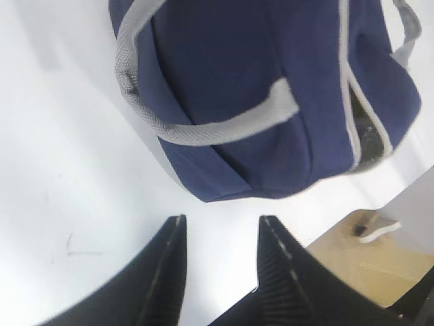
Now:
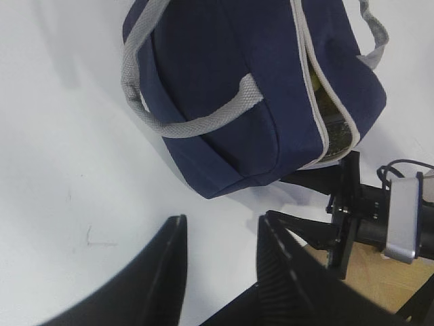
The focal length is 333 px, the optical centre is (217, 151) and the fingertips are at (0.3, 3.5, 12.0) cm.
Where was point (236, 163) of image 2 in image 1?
[246, 173]
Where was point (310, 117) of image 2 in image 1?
[344, 128]
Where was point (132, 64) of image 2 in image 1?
[129, 50]
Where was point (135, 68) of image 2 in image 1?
[133, 54]
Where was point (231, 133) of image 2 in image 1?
[250, 143]
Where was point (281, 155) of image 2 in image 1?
[313, 175]
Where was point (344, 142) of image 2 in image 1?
[368, 152]
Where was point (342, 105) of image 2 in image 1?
[374, 114]
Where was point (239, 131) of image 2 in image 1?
[260, 142]
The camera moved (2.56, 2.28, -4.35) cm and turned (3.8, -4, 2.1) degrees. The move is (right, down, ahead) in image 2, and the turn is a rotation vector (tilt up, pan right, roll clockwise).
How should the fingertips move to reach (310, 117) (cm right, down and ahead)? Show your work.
In image 1: (344, 128)
Lens distortion: small
Corrected for the turn = (344, 128) rotated by (-3.8, 4, -2.1) degrees = (370, 145)
Shift in x = 370 − 310 = 60 px
Pixels from centre = 370 − 217 = 153 px
Depth = (focal length × move right − pixels from centre × move ahead) ÷ shift = (333 × 2.56 − 153 × (-4.35)) ÷ 60 = (852.48 − (-665.55)) ÷ 60 = 1518.03 ÷ 60 = 25.3 cm
Right of the camera = (x − centre x) × depth ÷ focal length = (310 − 217) × 25.3 ÷ 333 = 7.1 cm
Down from the camera = (y − centre y) × depth ÷ focal length = (117 − 151) × 25.3 ÷ 333 = -2.6 cm
From the fingertips = (right, down, depth) − fingertips = (7.1, -2.6, 25.3) − (0.3, 3.5, 12.0) = (6.8, -6.1, 13.3) cm
Between the fingers? no
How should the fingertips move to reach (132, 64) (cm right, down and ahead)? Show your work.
In image 1: (129, 50)
Lens distortion: small
Corrected for the turn = (129, 50) rotated by (-3.8, 4, -2.1) degrees = (152, 78)
Shift in x = 152 − 132 = 20 px
Pixels from centre = 152 − 217 = -65 px
Depth = (focal length × move right − pixels from centre × move ahead) ÷ shift = (333 × 2.56 − (-65) × (-4.35)) ÷ 20 = (852.48 − 282.75) ÷ 20 = 569.73 ÷ 20 = 28.5 cm
Right of the camera = (x − centre x) × depth ÷ focal length = (132 − 217) × 28.5 ÷ 333 = -7.3 cm
Down from the camera = (y − centre y) × depth ÷ focal length = (64 − 151) × 28.5 ÷ 333 = -7.4 cm
From the fingertips = (right, down, depth) − fingertips = (-7.3, -7.4, 28.5) − (0.3, 3.5, 12.0) = (-7.6, -10.9, 16.5) cm
Between the fingers? no
